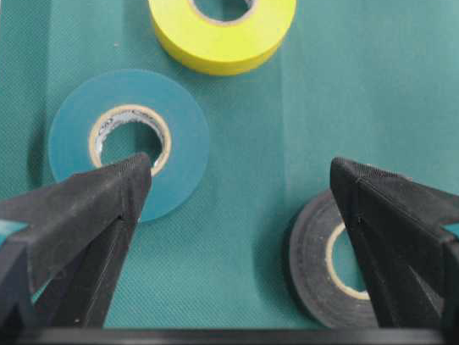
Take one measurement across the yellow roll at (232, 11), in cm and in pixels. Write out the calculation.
True size ≈ 7.1 cm
Endpoints: (151, 11), (294, 11)
Size in the image = 294 - 151 = 143 px
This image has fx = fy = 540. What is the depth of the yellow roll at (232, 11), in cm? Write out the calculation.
Depth = focal length × true size / size in the image = 540 × 7.1 / 143 = 26.8 cm
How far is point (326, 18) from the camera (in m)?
0.293
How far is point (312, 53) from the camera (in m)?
0.287
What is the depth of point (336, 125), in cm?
27.8
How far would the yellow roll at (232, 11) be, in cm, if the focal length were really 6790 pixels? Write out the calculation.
Depth = focal length × true size / size in the image = 6790 × 7.1 / 143 = 337.1 cm
